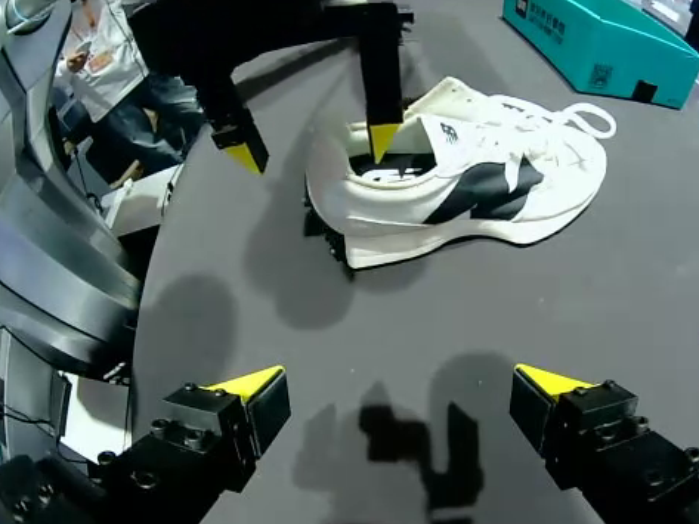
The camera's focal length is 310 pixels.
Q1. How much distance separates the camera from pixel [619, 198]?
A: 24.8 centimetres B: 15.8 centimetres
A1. A

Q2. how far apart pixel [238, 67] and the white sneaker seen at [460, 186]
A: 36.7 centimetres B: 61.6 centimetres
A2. B

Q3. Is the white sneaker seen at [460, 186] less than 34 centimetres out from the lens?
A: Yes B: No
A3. A

